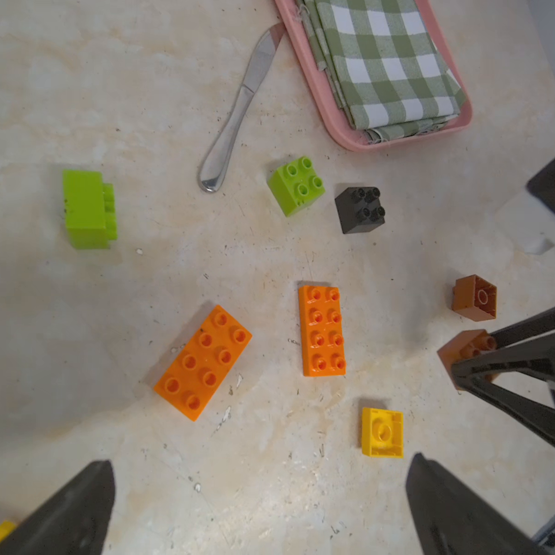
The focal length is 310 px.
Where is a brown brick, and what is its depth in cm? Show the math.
Position in the image: (473, 297)
Endpoints: (453, 297), (496, 298)
Size in the image = sqrt((496 - 453)^2 + (298 - 297)^2) = 43 px
Actual size ≈ 3.9 cm
Distance from the camera = focal length * actual size / size in the image = 310 * 3.9 / 43 = 28.1 cm
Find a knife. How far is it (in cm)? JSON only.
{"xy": [232, 130], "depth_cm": 24.3}
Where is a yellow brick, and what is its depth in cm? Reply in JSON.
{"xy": [382, 433], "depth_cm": 23.5}
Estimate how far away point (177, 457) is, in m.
0.19
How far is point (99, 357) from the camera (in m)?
0.18
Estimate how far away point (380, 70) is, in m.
0.30
